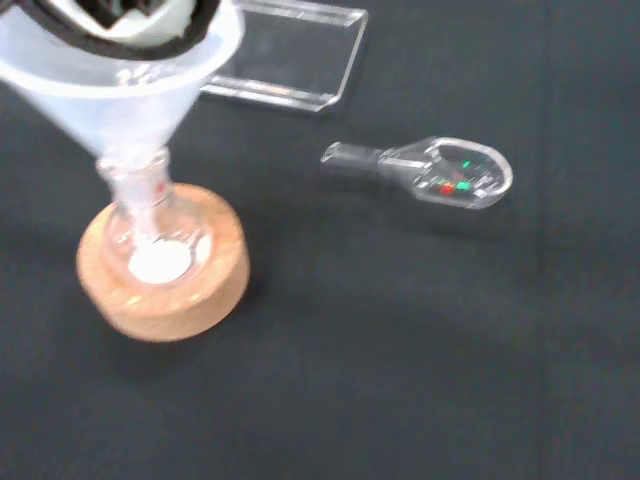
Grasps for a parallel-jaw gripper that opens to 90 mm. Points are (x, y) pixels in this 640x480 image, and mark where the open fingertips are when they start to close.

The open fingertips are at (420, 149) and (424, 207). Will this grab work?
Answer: Yes

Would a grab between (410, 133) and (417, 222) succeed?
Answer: Yes

